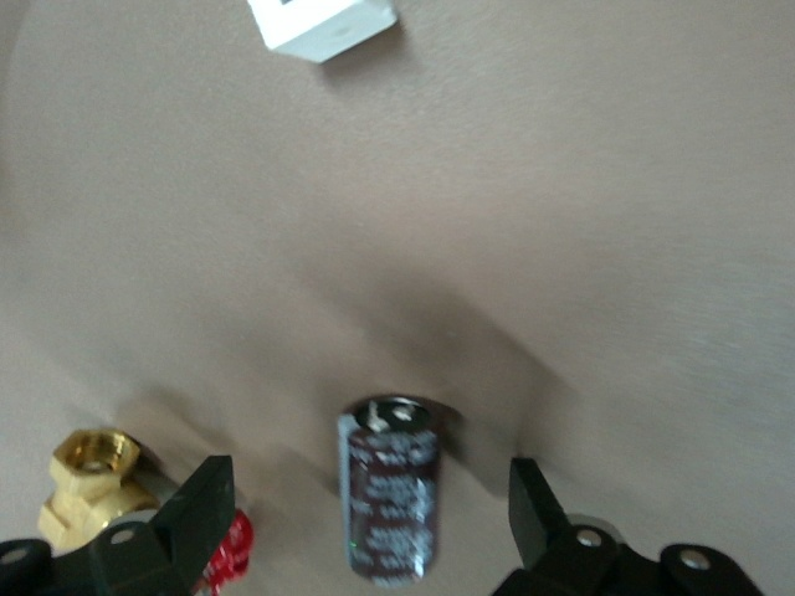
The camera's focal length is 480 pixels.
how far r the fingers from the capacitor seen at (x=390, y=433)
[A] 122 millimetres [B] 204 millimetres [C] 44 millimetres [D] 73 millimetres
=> C
